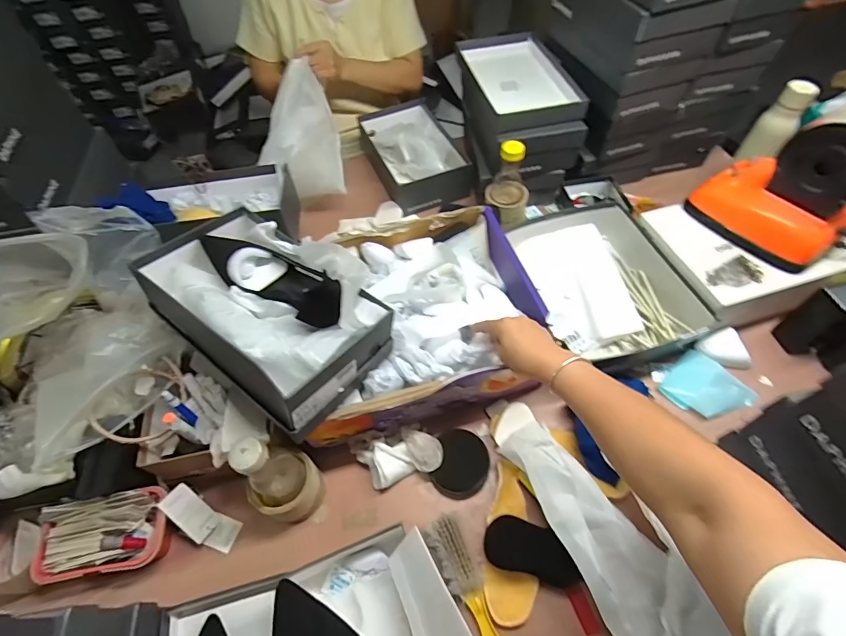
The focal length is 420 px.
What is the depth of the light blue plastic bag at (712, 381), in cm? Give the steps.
Edges: (685, 354), (752, 405)
True span across the line of sight: about 13.8 cm
Span in pixels = sqrt((752 - 685)^2 + (405 - 354)^2) = 84 px
Depth = focal length * true span / span in pixels = 420 * 13.8 / 84 = 69.0 cm
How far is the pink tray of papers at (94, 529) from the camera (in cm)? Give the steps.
Edges: (38, 547), (166, 525)
True span across the line of sight: about 17.8 cm
Span in pixels = sqrt((166 - 38)^2 + (547 - 525)^2) = 130 px
Depth = focal length * true span / span in pixels = 420 * 17.8 / 130 = 57.5 cm
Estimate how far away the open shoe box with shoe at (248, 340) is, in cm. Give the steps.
Edges: (194, 228), (358, 387)
True span across the line of sight: about 31.2 cm
Span in pixels = sqrt((358 - 194)^2 + (387 - 228)^2) = 228 px
Depth = focal length * true span / span in pixels = 420 * 31.2 / 228 = 57.5 cm
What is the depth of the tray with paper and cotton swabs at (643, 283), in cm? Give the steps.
Edges: (544, 216), (663, 358)
True span across the line of sight: about 34.2 cm
Span in pixels = sqrt((663 - 544)^2 + (358 - 216)^2) = 185 px
Depth = focal length * true span / span in pixels = 420 * 34.2 / 185 = 77.6 cm
